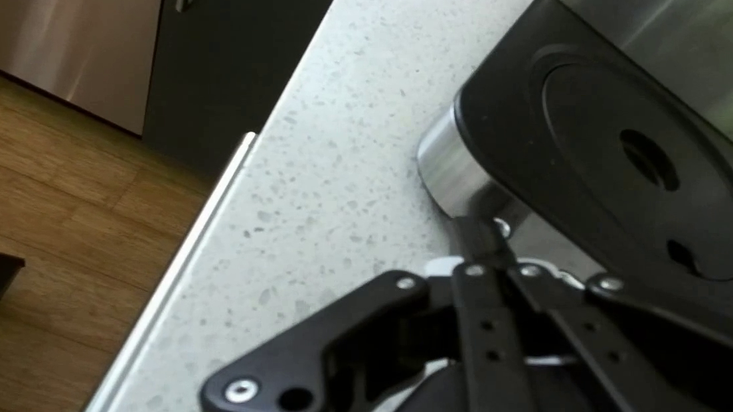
**Depth to the speckled light countertop @ x=326, y=175, please.**
0.174 meters.

**For this photo, is point x=210, y=120 or point x=636, y=119 closer to the camera?**
Point x=636, y=119.

**For point x=2, y=376 and point x=244, y=207, which is farther from the camera?**
Point x=2, y=376.

**I'd like to know which is nearer the camera: point x=433, y=103 or point x=247, y=275.**
Point x=247, y=275.

**At what distance from the camera does point x=670, y=221 appear?**
0.196 meters.

**Could you work out the distance between point x=670, y=221 and the speckled light countertop @ x=326, y=175?**
0.141 meters.

